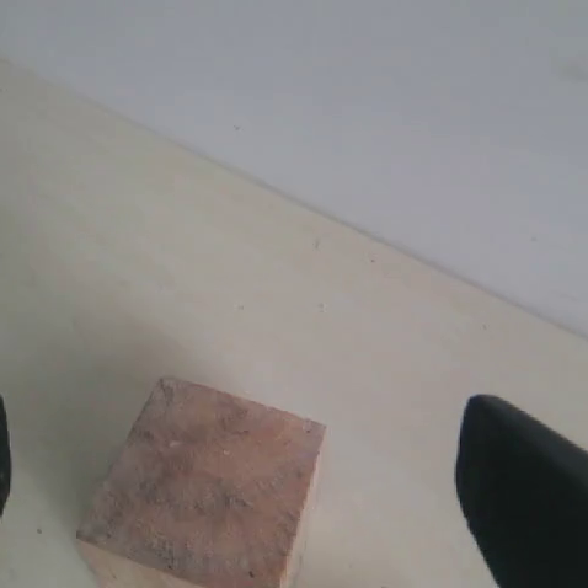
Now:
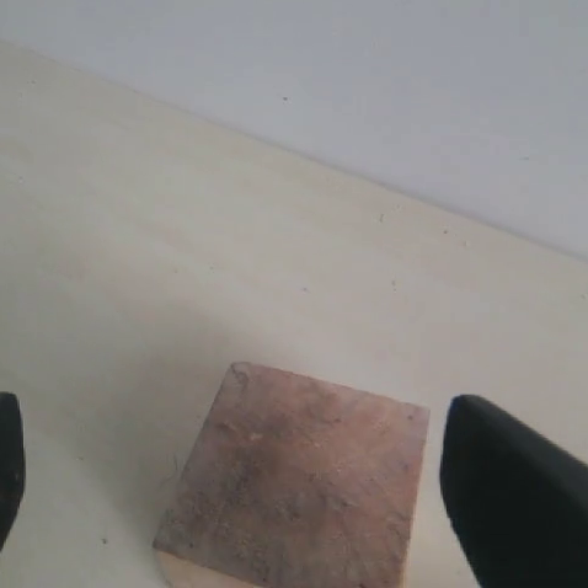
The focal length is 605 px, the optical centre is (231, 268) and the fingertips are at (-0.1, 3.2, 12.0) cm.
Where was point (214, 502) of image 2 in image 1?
[133, 500]
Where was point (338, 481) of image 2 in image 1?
[241, 485]
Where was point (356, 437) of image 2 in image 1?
[260, 447]
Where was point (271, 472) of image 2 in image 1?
[184, 475]
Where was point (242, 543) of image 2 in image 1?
[154, 535]
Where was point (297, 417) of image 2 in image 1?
[212, 428]
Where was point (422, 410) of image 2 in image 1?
[319, 425]
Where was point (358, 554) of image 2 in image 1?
[251, 547]
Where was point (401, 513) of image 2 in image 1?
[291, 514]
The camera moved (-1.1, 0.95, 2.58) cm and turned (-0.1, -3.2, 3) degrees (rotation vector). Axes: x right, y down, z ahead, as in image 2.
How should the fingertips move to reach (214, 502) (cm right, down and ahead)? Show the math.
Same point in image 1: (133, 500)
Lens distortion: small
Without the rotation = (133, 500) rotated by (0.1, 3.2, -3) degrees = (180, 501)
Shift in x = 180 − 214 = -34 px
Pixels from centre = 180 − 231 = -51 px
Depth = (focal length × move right − pixels from centre × move ahead) ÷ shift = (605 × (-1.1) − (-51) × 2.58) ÷ (-34) = (-665.5 − (-131.58)) ÷ (-34) = -533.92 ÷ (-34) = 15.7 cm
Right of the camera = (x − centre x) × depth ÷ focal length = (214 − 231) × 15.7 ÷ 605 = -0.4 cm
Down from the camera = (y − centre y) × depth ÷ focal length = (502 − 268) × 15.7 ÷ 605 = 6.1 cm
From the fingertips = (right, down, depth) − fingertips = (-0.4, 6.1, 15.7) − (-0.1, 3.2, 12.0) = (-0.3, 2.9, 3.7) cm
Would closing now pinch that exact spot? no
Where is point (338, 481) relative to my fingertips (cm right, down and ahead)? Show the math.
Same point in image 1: (241, 485)
Lens distortion: small
Without the rotation = (241, 485) rotated by (0.1, 3.2, -3) degrees = (286, 483)
Shift in x = 286 − 338 = -52 px
Pixels from centre = 286 − 231 = 55 px
Depth = (focal length × move right − pixels from centre × move ahead) ÷ shift = (605 × (-1.1) − 55 × 2.58) ÷ (-52) = (-665.5 − 141.9) ÷ (-52) = -807.4 ÷ (-52) = 15.5 cm
Right of the camera = (x − centre x) × depth ÷ focal length = (338 − 231) × 15.5 ÷ 605 = 2.7 cm
Down from the camera = (y − centre y) × depth ÷ focal length = (481 − 268) × 15.5 ÷ 605 = 5.5 cm
From the fingertips = (right, down, depth) − fingertips = (2.7, 5.5, 15.5) − (-0.1, 3.2, 12.0) = (2.8, 2.3, 3.5) cm
Would closing now pinch that exact spot? no
